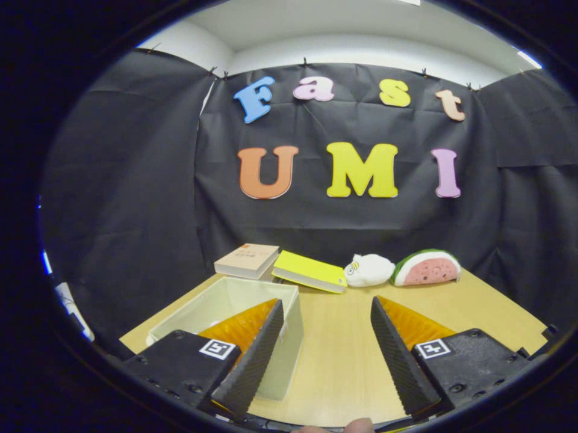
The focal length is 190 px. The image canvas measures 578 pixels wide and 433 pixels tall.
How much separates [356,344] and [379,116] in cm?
111.7

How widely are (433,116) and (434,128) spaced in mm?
93

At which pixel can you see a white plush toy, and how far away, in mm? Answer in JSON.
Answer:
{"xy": [369, 270], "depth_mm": 611}

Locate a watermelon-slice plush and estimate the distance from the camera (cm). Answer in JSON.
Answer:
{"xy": [427, 268], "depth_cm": 54.4}

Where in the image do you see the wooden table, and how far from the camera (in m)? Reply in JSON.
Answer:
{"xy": [341, 355], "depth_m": 0.301}

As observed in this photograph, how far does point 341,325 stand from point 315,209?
0.635 metres

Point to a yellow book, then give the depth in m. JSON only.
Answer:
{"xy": [310, 272], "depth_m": 0.644}

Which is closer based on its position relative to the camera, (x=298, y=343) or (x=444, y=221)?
(x=298, y=343)

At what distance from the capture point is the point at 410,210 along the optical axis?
0.824m

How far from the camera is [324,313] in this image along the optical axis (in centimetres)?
48.7

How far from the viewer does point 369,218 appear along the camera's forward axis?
34.77 inches

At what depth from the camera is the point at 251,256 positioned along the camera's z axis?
68.3 centimetres

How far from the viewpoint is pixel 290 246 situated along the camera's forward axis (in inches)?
38.21

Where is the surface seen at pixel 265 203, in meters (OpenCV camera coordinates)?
(-0.119, -0.075, 0.983)

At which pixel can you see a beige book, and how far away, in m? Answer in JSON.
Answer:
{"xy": [247, 260], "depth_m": 0.645}

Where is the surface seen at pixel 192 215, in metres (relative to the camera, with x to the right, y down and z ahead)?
(-0.559, -0.009, 1.019)

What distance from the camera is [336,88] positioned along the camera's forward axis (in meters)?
0.844

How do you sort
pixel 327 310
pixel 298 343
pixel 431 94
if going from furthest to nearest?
pixel 431 94 > pixel 327 310 > pixel 298 343

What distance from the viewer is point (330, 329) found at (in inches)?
15.89

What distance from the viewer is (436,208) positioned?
2.592ft

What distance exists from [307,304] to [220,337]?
524 mm

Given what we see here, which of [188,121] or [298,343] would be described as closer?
[298,343]
